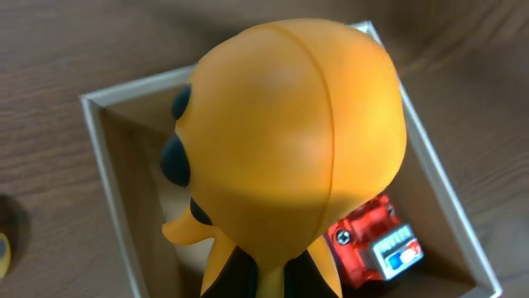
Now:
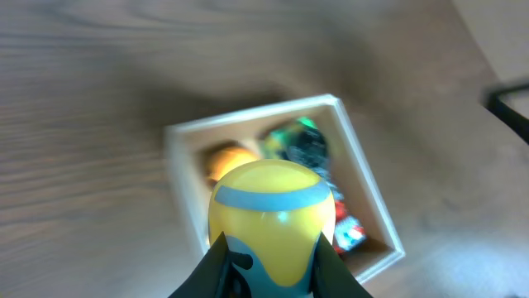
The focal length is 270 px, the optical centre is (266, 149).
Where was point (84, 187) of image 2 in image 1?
[41, 181]
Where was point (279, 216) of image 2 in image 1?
moved
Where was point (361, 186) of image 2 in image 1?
[425, 175]
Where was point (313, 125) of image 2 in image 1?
hidden
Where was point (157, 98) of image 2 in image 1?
[132, 61]
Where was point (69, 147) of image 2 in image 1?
[23, 132]
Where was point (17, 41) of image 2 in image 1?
out of view
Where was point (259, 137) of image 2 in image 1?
hidden
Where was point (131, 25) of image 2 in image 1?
out of view
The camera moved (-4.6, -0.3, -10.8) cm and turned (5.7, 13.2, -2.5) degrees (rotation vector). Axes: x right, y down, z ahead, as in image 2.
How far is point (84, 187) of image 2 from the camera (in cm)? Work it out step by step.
In image 1: (41, 181)
Lens distortion: small
Without the rotation = (41, 181) rotated by (-5.7, -13.2, 2.5) degrees = (-101, 207)
Disparity in x = -101 - 84 = -185 px
Pixels from centre = -101 - 266 = -367 px
Depth = (focal length × move right - pixels from centre × move ahead) / disparity = (270 × (-4.6) - (-367) × (-10.8)) / (-185) = (-1242 - 3963.6) / (-185) = -5205.6 / (-185) = 28.1 cm
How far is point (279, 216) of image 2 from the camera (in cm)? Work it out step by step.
In image 1: it moved, so can't triangulate
Depth ≈ 7.8 cm
